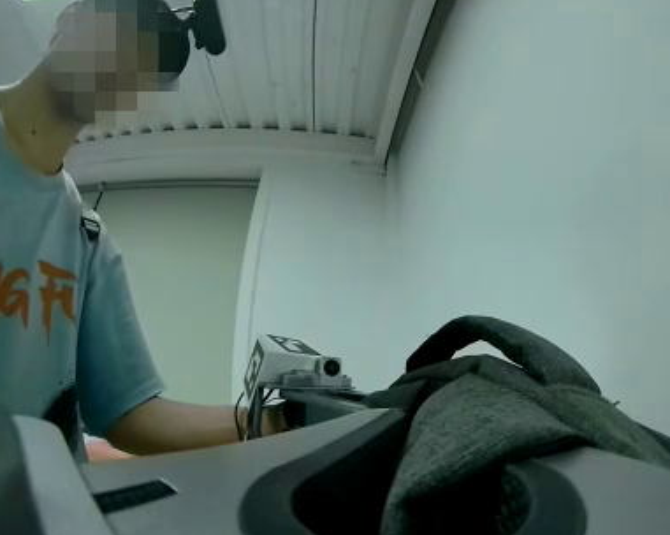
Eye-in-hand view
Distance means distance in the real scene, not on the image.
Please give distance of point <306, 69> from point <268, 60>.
about 0.9ft
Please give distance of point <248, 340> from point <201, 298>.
about 1.9ft
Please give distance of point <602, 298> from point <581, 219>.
about 0.5ft
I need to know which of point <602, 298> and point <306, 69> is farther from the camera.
point <306, 69>
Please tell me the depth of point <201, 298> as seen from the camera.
about 6.8ft
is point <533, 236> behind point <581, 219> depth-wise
yes
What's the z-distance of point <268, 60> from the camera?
about 5.5ft
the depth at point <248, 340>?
about 5.8ft
